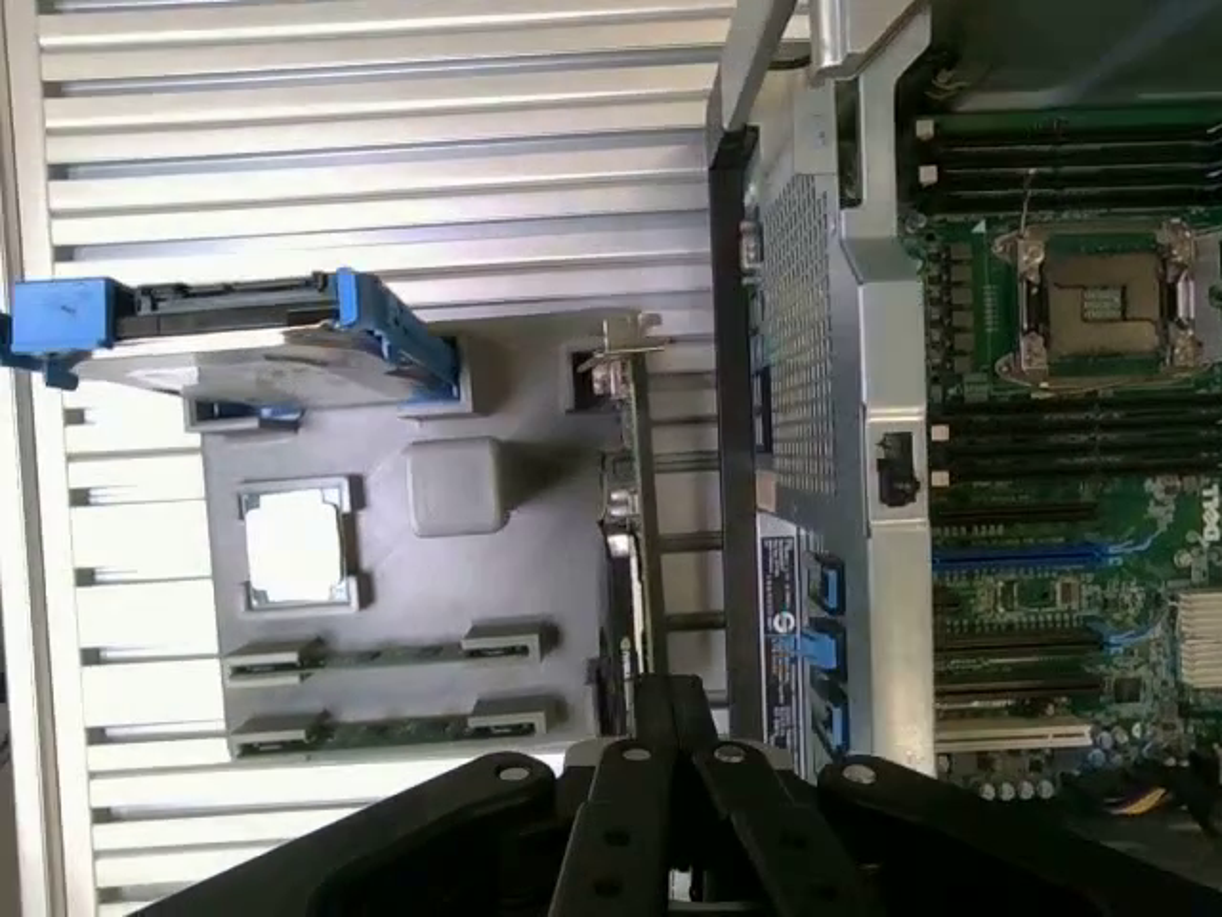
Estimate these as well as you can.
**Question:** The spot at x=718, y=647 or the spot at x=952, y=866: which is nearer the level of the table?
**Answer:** the spot at x=718, y=647

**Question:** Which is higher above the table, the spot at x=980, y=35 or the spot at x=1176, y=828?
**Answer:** the spot at x=980, y=35

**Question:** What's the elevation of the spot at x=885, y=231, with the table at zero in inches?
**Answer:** 6.2 inches

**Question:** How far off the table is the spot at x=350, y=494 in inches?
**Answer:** 0.7 inches

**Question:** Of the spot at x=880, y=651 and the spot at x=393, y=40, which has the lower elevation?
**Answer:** the spot at x=393, y=40

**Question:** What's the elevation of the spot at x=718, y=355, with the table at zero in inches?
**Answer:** 0.7 inches

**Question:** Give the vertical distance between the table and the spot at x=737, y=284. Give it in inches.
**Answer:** 0.8 inches

